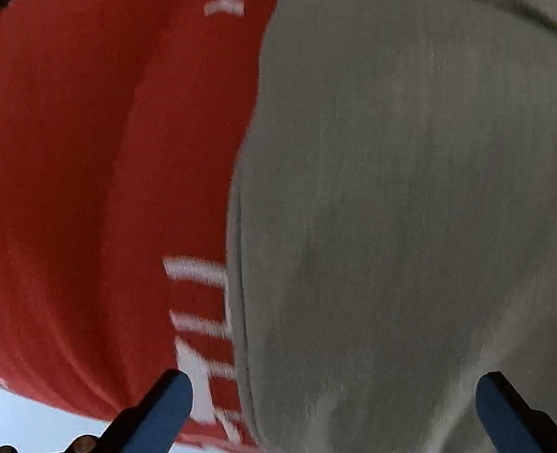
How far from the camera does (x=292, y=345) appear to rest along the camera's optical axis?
0.411 feet

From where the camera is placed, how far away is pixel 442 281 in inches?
4.56

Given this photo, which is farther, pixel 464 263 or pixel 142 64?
pixel 142 64

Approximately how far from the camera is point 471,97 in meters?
0.118

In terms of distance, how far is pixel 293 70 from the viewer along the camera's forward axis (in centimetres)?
13.6

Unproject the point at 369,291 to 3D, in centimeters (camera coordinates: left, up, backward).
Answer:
(-3.3, -2.4, -12.2)

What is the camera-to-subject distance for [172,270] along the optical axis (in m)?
0.138

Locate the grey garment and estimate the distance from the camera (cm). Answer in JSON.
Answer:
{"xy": [467, 207], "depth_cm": 11.6}

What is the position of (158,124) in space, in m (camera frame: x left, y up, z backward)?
(0.056, 0.048, -0.148)

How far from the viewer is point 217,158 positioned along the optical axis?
140 millimetres

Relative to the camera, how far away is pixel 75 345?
0.146 metres

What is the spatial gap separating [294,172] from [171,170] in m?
0.054

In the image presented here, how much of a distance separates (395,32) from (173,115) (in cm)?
10.4

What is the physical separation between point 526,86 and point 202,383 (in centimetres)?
19.2

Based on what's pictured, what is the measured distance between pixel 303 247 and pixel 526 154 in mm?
102

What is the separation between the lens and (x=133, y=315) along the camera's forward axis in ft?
0.462

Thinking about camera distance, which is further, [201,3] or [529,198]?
[201,3]
